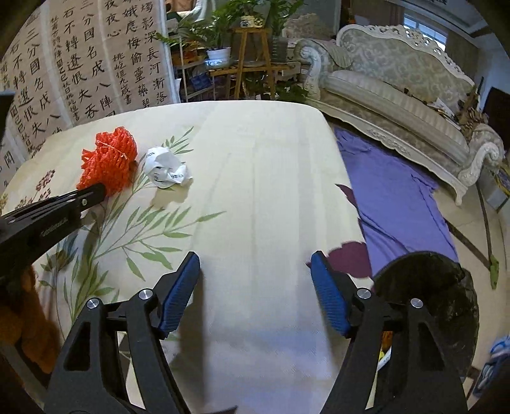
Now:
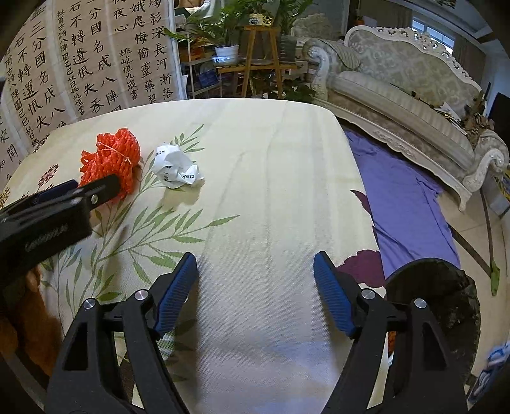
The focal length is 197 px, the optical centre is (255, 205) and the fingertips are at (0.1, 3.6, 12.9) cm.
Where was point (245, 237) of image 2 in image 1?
[232, 232]
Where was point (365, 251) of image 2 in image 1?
[350, 243]
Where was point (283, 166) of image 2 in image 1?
[268, 164]
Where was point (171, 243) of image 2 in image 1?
[162, 239]
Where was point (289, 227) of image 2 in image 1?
[275, 221]
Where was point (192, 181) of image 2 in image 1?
[181, 180]
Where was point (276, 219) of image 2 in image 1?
[262, 214]
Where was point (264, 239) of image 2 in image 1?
[250, 234]
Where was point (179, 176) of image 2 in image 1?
[169, 176]
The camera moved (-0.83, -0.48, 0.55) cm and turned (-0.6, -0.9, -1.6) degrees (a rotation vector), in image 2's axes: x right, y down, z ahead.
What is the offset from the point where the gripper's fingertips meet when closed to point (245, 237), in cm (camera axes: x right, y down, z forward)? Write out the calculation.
Match in image 1: (232, 232)
Lens distortion: small
With the camera's turn undone = (232, 232) rotated by (0.6, 0.9, 1.6) degrees = (234, 229)
Shift in x = 234 − 245 = -11 px
Pixels from centre = 234 − 255 = -21 px
Depth = (focal length × move right − pixels from centre × move ahead) ÷ shift = (197 × (-0.83) − (-21) × 0.55) ÷ (-11) = (-163.51 − (-11.55)) ÷ (-11) = -151.96 ÷ (-11) = 13.8 cm
Right of the camera = (x − centre x) × depth ÷ focal length = (245 − 255) × 13.8 ÷ 197 = -0.7 cm
Down from the camera = (y − centre y) × depth ÷ focal length = (237 − 205) × 13.8 ÷ 197 = 2.2 cm
Offset = (right, down, depth) − fingertips = (-0.7, 2.2, 13.8) − (0.1, 3.6, 12.9) = (-0.8, -1.4, 0.9) cm
Would closing now pinch that exact spot? maybe
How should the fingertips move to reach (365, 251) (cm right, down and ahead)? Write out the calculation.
Match in image 1: (350, 243)
Lens distortion: too large to triangulate
Estimated depth ≈ 12.2 cm
Right of the camera ≈ 7.8 cm
Down from the camera ≈ 3.3 cm
Offset = (right, down, depth) − fingertips = (7.8, 3.3, 12.2) − (0.1, 3.6, 12.9) = (7.7, -0.3, -0.7) cm
Would closing now pinch that exact spot? no
